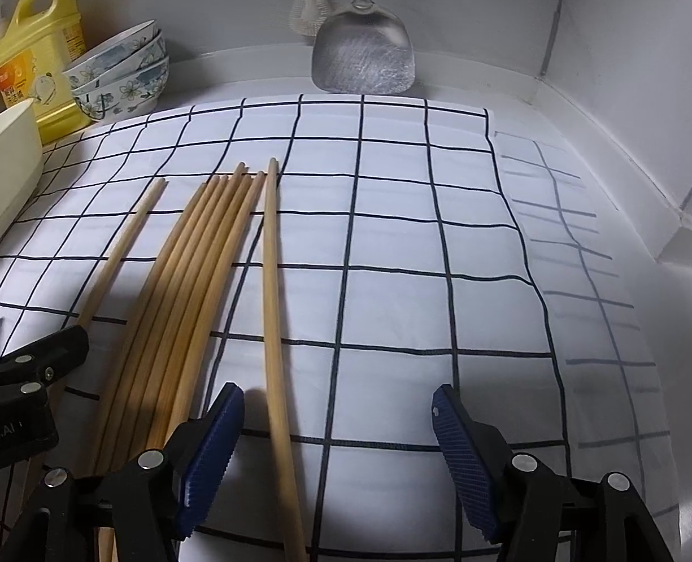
> Which one is farther, camera-wise: the spot at pixel (x=462, y=117) or the spot at pixel (x=170, y=291)?
The spot at pixel (x=462, y=117)
> Given the spot at pixel (x=117, y=169) and the spot at pixel (x=421, y=354), return the one closer to the camera.
The spot at pixel (x=421, y=354)
> How much distance separates the camera from the spot at pixel (x=212, y=195)? Answer in inches.
Roughly 7.7 inches
> Estimate depth: the spot at pixel (x=380, y=346). Answer in inches.
Roughly 5.3 inches
> Tell me if the spot at pixel (x=288, y=347) is nearer to the camera than 3 inches. Answer yes or no.
No
> distance from the spot at pixel (x=462, y=117) to the spot at pixel (x=212, y=195)? Answer in inches.
Roughly 7.3 inches
